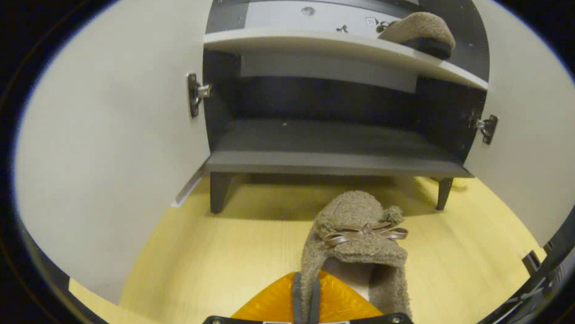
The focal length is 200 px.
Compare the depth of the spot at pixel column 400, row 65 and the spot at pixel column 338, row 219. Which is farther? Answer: spot at pixel column 400, row 65
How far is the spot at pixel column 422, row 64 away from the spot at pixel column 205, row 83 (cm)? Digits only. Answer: 30.1
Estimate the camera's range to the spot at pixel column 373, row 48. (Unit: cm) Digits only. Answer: 18.2
